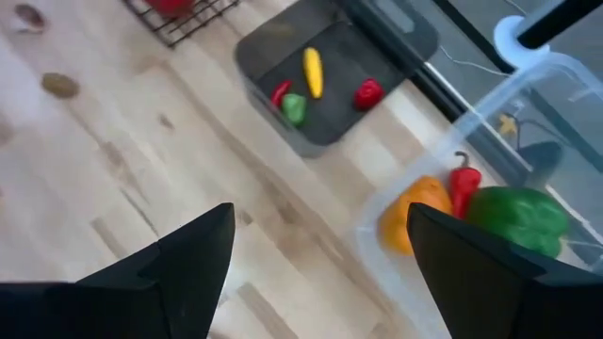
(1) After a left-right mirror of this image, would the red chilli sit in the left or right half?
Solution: Left
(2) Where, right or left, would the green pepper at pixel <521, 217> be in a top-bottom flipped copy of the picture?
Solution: Right
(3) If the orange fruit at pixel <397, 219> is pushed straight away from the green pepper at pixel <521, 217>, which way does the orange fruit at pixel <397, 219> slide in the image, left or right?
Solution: Left
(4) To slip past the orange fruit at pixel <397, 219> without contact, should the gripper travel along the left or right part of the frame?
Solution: Left
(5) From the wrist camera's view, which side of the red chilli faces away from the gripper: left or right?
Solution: Right
